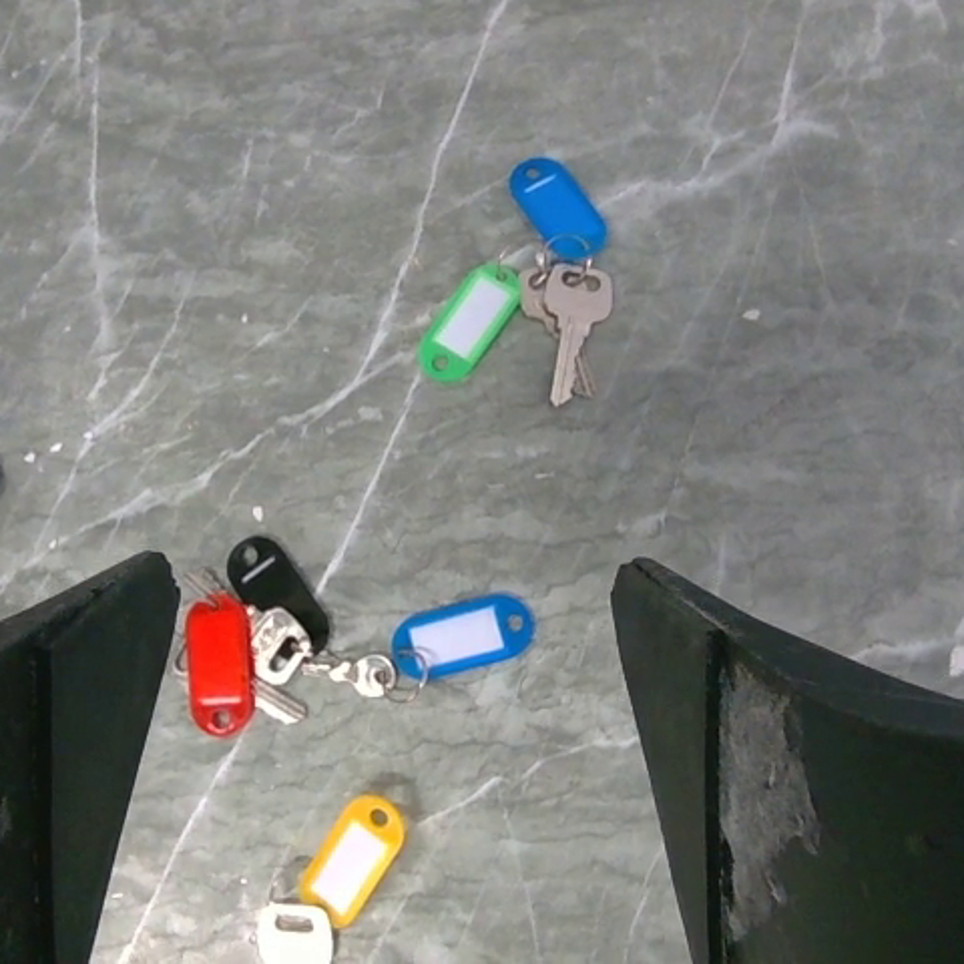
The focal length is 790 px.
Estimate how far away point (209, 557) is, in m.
0.286
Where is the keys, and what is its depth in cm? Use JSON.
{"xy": [284, 651], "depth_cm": 27.4}
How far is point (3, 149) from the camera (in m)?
0.326
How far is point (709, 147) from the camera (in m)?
0.295
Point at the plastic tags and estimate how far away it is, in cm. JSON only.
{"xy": [462, 633], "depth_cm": 26.9}
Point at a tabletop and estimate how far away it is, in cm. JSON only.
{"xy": [770, 302], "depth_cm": 28.2}
